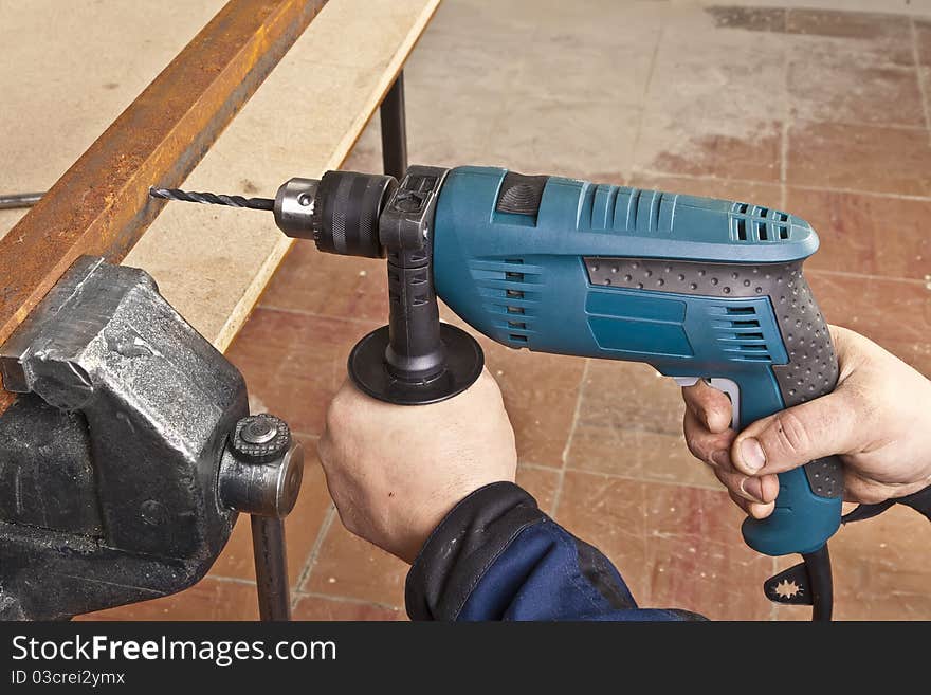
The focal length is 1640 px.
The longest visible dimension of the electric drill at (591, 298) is 344 millimeters.
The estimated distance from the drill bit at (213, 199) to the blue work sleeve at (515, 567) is 239 millimeters.
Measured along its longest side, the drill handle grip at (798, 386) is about 159 millimeters.
